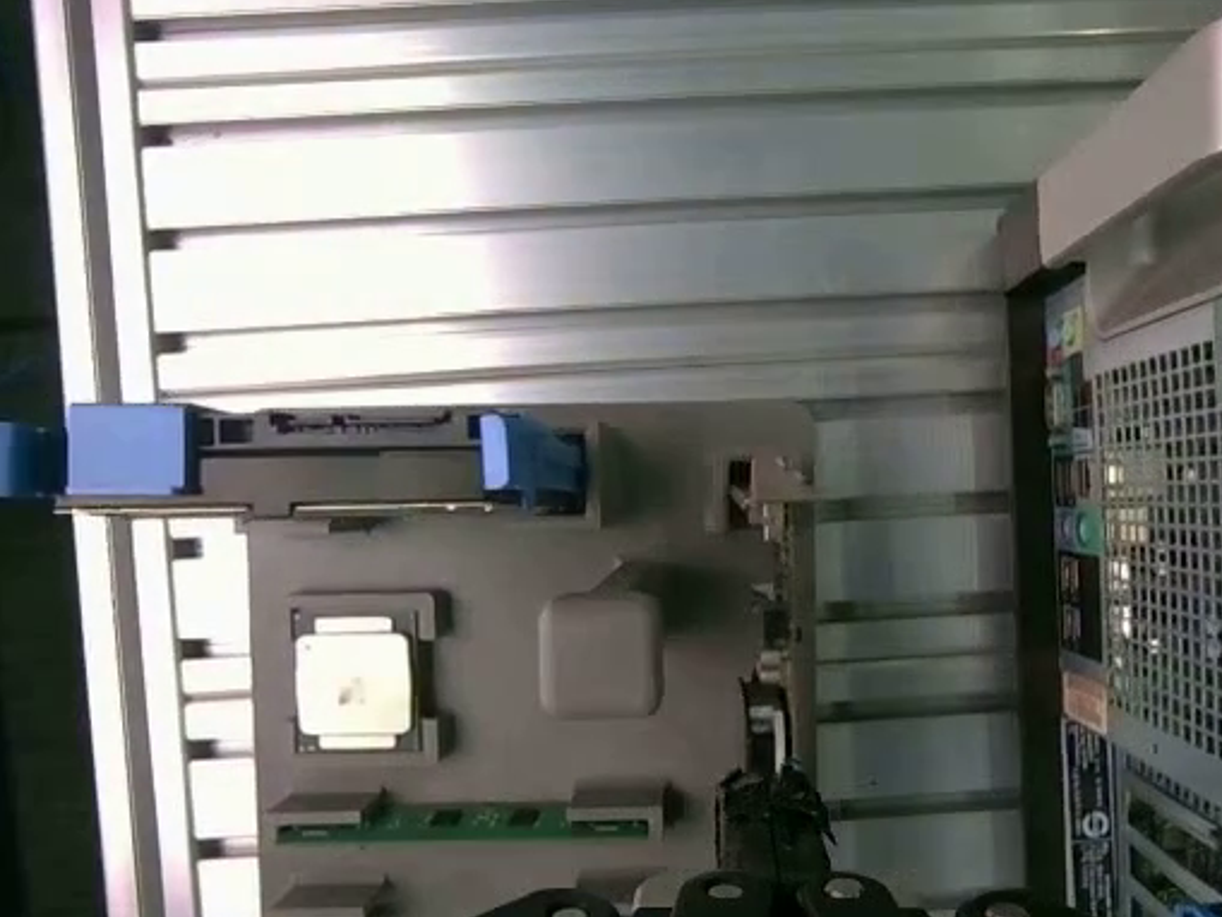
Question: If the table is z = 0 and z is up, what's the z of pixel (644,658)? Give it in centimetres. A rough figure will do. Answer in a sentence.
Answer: Its height is 14 centimeters.

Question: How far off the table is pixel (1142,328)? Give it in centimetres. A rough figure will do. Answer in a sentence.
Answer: It's 9 centimeters up.

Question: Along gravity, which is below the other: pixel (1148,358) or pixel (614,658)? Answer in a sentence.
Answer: Pixel (1148,358) is lower.

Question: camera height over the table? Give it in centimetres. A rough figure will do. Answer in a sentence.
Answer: The camera is at 37 centimeters.

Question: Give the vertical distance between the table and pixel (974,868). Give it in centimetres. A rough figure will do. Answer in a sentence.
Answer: It's 0 centimeters up.

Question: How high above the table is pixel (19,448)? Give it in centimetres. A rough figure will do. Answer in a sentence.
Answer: It's 16 centimeters up.

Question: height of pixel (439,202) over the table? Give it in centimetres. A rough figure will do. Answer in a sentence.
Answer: It's 0 centimeters up.

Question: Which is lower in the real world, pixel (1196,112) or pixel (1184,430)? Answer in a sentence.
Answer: It's pixel (1184,430).

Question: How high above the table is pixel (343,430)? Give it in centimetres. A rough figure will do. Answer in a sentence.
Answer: It's 15 centimeters up.

